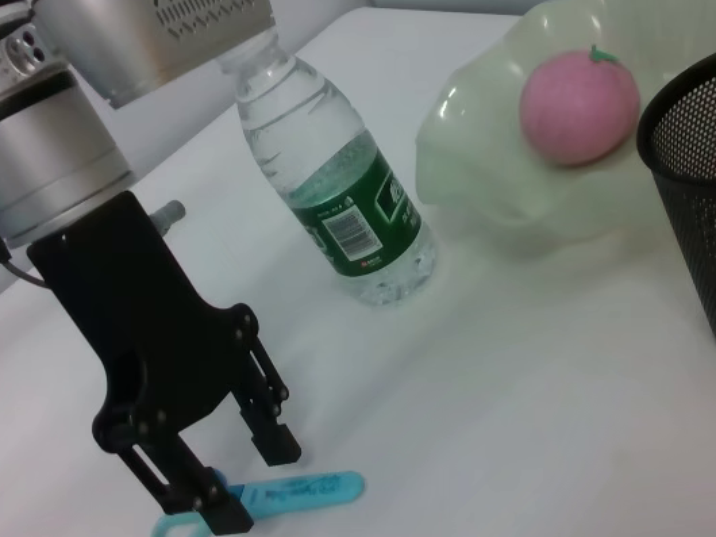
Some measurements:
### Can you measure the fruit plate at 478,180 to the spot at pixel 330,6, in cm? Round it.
49 cm.

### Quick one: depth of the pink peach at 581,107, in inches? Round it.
17 in.

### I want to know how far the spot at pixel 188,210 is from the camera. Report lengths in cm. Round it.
72 cm.

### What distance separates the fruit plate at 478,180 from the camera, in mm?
475 mm.

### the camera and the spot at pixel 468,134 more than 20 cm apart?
Yes.

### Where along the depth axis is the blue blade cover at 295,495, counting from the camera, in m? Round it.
0.39 m.

